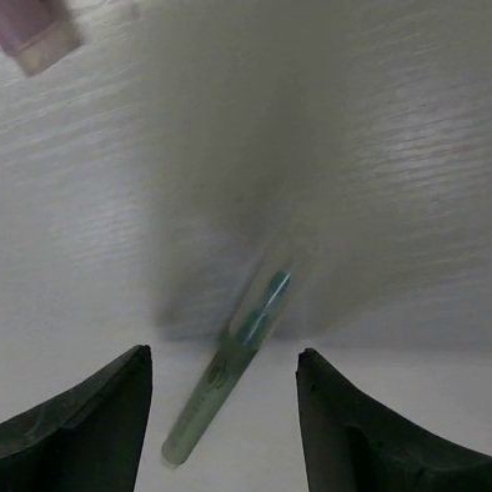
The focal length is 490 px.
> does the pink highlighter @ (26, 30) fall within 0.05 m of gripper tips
no
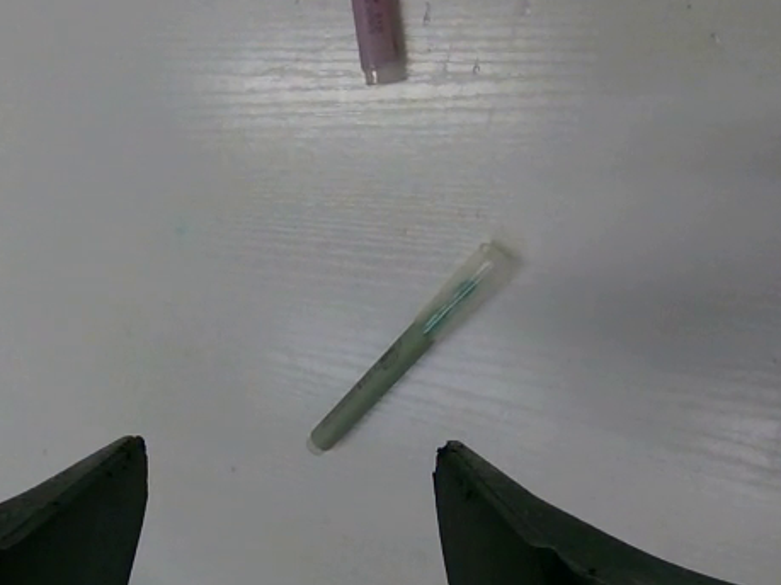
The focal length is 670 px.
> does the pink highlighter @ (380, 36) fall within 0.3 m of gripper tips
yes
